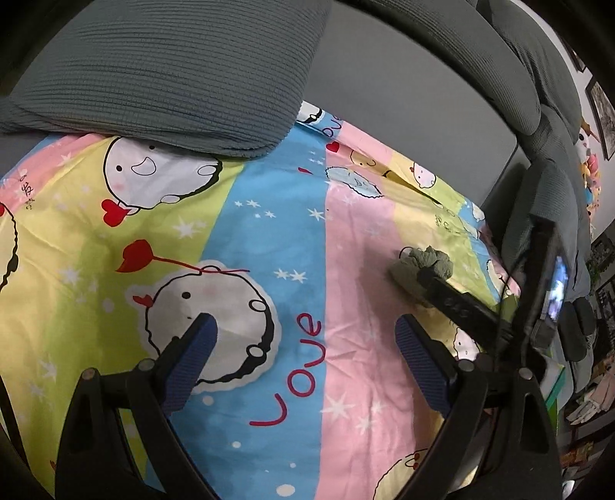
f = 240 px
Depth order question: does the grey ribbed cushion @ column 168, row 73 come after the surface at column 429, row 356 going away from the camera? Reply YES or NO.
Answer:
YES
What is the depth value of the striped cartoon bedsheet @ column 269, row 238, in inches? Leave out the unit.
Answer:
9
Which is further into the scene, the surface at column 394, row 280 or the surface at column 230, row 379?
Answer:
surface at column 394, row 280
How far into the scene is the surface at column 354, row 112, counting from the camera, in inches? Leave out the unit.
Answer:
16
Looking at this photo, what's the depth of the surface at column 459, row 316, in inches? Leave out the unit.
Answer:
6
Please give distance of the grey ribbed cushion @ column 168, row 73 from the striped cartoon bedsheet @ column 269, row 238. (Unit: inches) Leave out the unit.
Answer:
9
